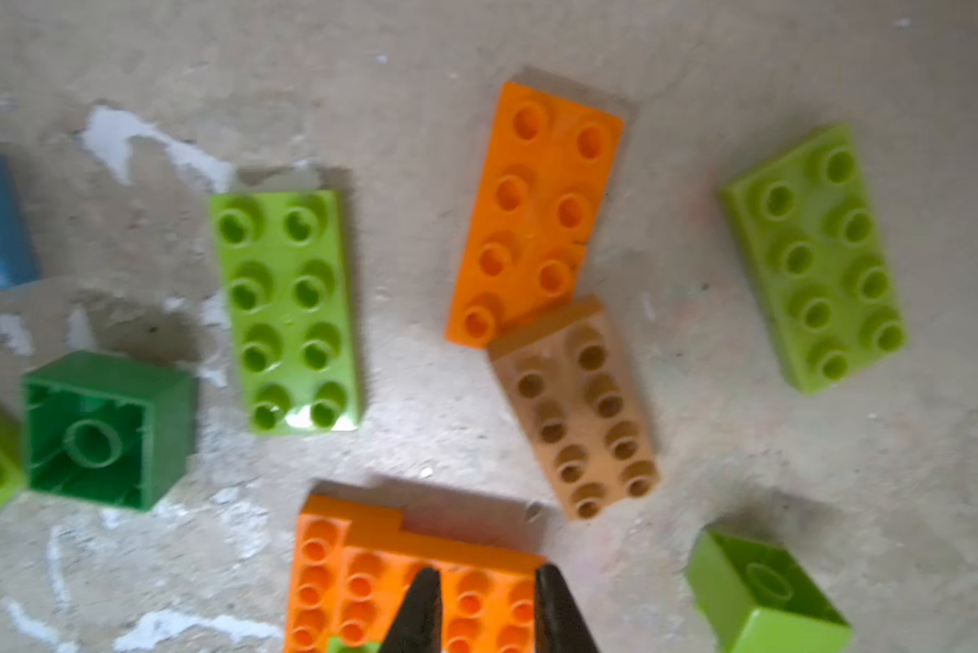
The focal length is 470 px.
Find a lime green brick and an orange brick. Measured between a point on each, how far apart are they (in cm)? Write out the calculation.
Lime green brick: pixel (801, 215), depth ~ 12.3 cm
Orange brick: pixel (554, 140), depth ~ 11.7 cm
Gap in the image plane ~ 6.7 cm
Depth gap = 12.3 - 11.7 = 0.6 cm
Total distance = sqrt(gap in the image plane**2 + depth gap**2) = sqrt(6.7**2 + 0.6**2) = 6.7 cm
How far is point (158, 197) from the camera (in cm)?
12.7
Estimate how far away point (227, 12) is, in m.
0.116
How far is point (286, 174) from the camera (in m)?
0.127
